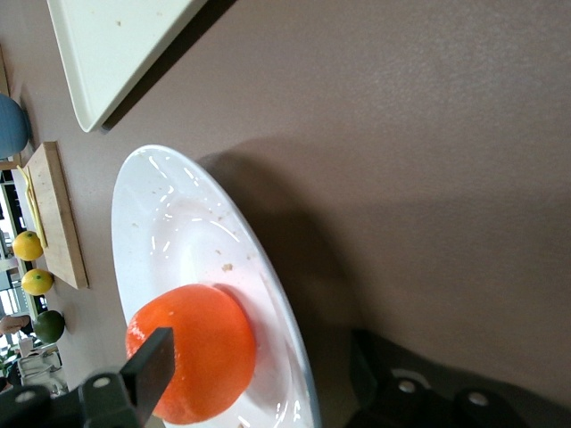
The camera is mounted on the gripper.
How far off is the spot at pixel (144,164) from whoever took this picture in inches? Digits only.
7.8

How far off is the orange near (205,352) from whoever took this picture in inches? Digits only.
6.7

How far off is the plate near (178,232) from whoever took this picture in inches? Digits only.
9.3

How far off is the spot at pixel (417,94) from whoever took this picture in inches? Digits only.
4.3

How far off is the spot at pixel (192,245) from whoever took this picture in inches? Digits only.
9.1

